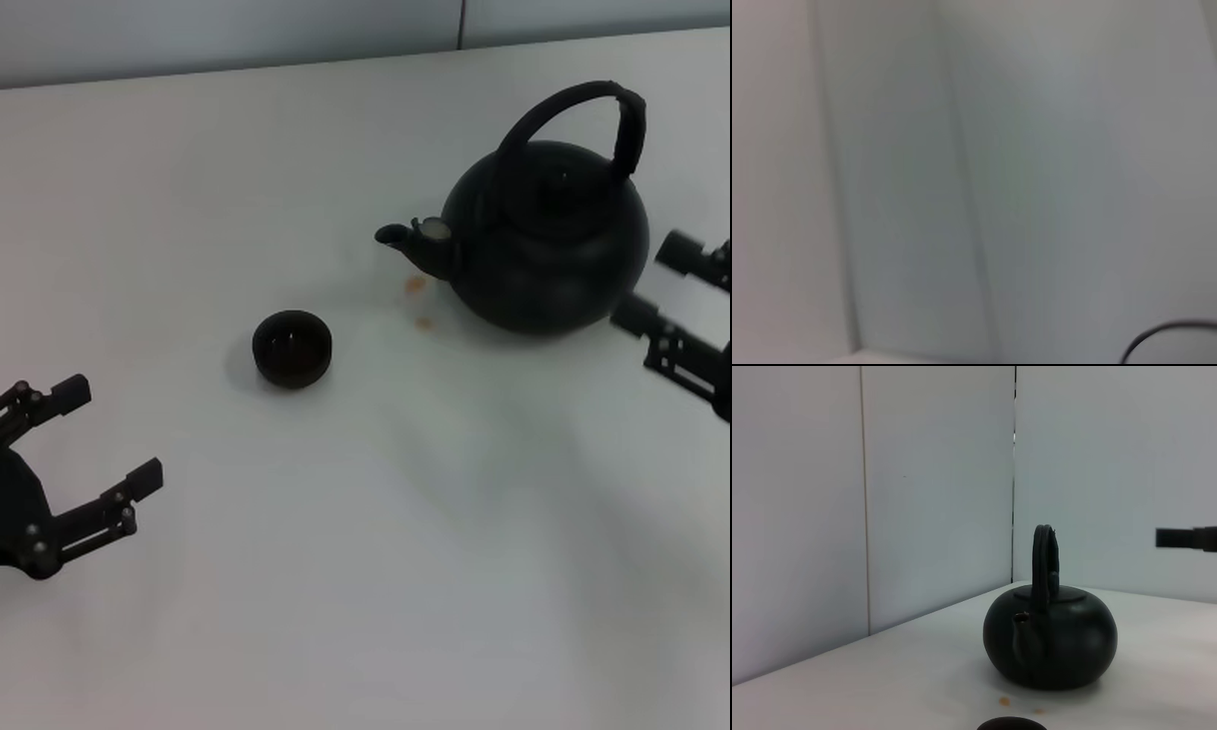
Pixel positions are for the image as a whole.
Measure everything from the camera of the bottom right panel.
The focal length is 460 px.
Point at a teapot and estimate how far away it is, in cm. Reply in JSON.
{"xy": [1050, 635], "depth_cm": 40.0}
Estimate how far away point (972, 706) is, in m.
0.42
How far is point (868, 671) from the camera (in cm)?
50.3
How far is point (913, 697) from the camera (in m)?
0.44
